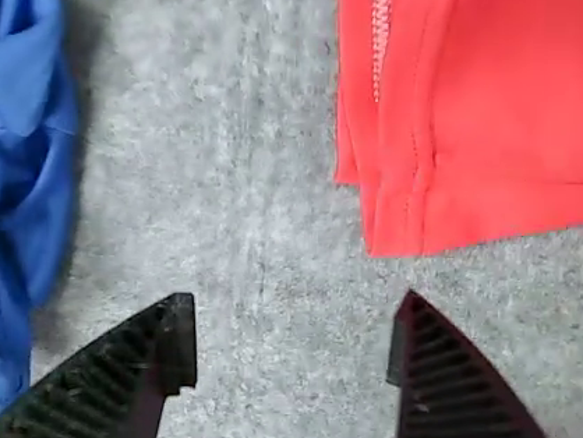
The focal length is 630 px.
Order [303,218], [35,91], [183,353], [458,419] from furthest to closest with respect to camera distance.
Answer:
[303,218] → [35,91] → [183,353] → [458,419]

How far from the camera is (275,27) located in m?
0.207

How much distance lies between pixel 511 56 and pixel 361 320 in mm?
105

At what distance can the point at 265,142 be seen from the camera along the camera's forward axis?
0.220 m

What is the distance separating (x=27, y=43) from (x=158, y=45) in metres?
0.050

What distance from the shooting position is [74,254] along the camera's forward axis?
9.15 inches

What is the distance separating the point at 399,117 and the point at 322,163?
0.103ft

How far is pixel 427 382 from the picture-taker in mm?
103

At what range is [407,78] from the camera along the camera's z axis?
0.667 ft

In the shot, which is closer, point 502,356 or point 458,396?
point 458,396

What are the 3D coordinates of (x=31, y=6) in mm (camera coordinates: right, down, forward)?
(-74, -61, 174)

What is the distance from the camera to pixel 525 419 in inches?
3.75

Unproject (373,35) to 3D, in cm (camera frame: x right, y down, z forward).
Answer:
(2.5, -5.7, 20.2)

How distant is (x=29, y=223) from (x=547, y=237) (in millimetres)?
182

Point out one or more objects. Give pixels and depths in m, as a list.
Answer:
- red shirt (511, 48): 0.204 m

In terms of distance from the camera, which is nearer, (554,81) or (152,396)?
(152,396)

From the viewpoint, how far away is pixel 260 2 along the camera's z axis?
20.4cm

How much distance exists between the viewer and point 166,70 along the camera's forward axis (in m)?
0.210
